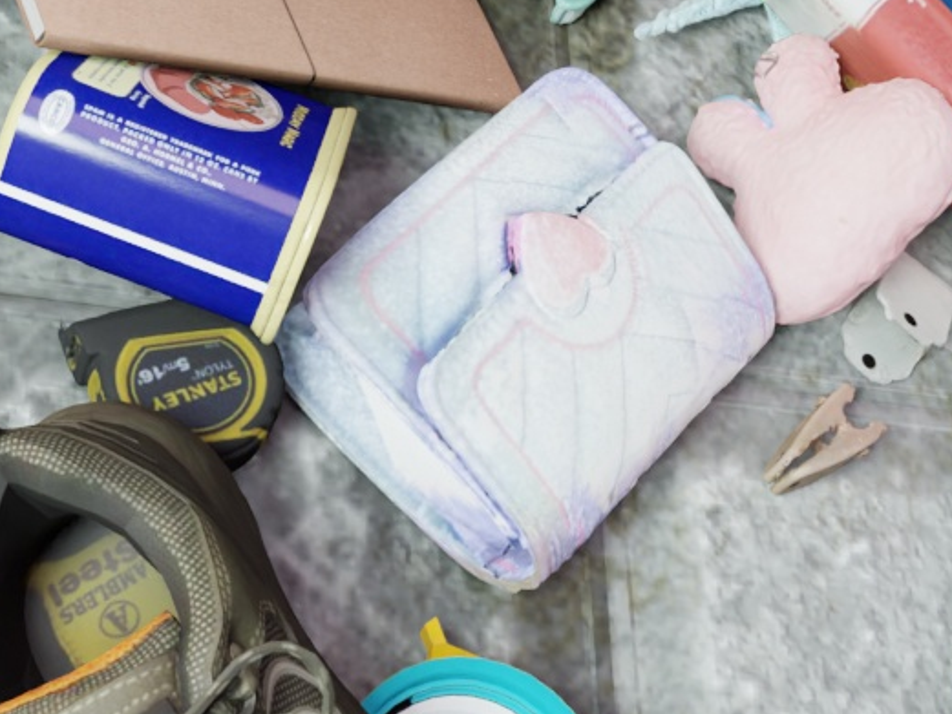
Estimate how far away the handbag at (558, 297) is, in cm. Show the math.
Endpoints: (693, 162), (373, 485)
True span ≈ 15.7 cm
Span in pixels = √((693 - 373)² + (485 - 162)²) = 455 px
Focal length ≈ 1680 px
Distance = focal length × true span / span in pixels = 1680 × 15.7 / 455 = 58.0 cm
